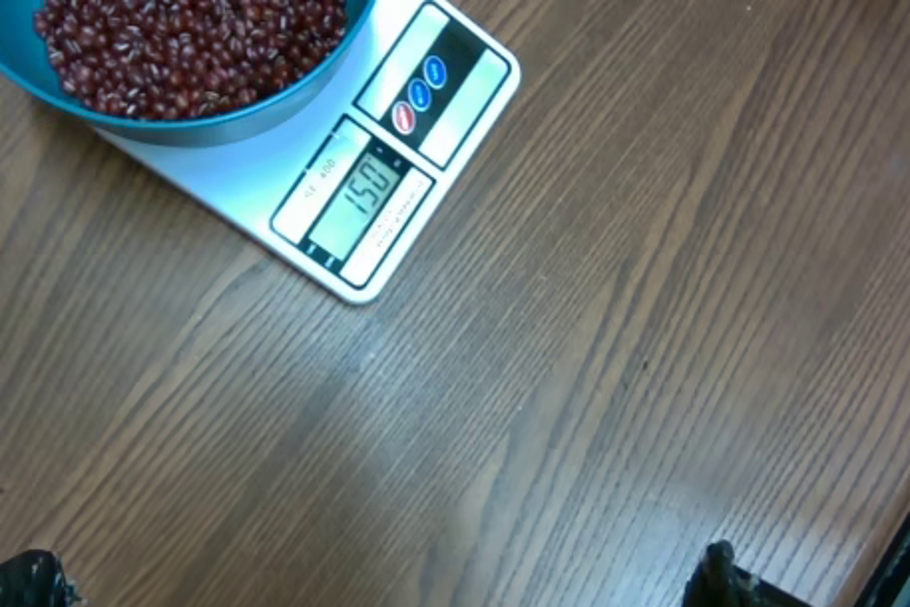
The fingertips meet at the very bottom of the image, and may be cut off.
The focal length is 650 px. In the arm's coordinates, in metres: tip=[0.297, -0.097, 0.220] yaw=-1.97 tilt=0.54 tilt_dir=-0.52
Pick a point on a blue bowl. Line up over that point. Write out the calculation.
Blue bowl: pixel (16, 40)
Where the gripper would land: (349, 463)
Error right in the image ≈ -0.135 m
Error up in the image ≈ 0.172 m
Image right, in the arm's axes = (cos(yaw), sin(yaw)) = (cos(-1.97), sin(-1.97)) = (-0.389, -0.921)
Image up, in the arm's axes = (-sin(yaw), cos(yaw)) = (0.921, -0.389)
Move = error right * image right + error up * image up = -0.135 * (-0.389, -0.921) + 0.172 * (0.921, -0.389) = (0.211, 0.057) m
New position = tip + move = (0.297, -0.097) + (0.211, 0.057) = (0.508, -0.040) m
Length of the move = sqrt(0.211^2 + 0.057^2) = 0.219 m
Lined up already (within 0.02 m)? 0.219 >= 0.02, so no
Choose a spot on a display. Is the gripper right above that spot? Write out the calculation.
Display: pixel (367, 190)
Where the gripper would land: (349, 463)
Error right in the image ≈ 0.006 m
Error up in the image ≈ 0.134 m
Image right, in the arm's axes = (cos(yaw), sin(yaw)) = (cos(-1.97), sin(-1.97)) = (-0.389, -0.921)
Image up, in the arm's axes = (-sin(yaw), cos(yaw)) = (0.921, -0.389)
Move = error right * image right + error up * image up = 0.006 * (-0.389, -0.921) + 0.134 * (0.921, -0.389) = (0.121, -0.058) m
New position = tip + move = (0.297, -0.097) + (0.121, -0.058) = (0.418, -0.155) m
Length of the move = sqrt(0.121^2 + (-0.058)^2) = 0.134 m
Lined up (within 0.02 m)? 0.134 >= 0.02, so no
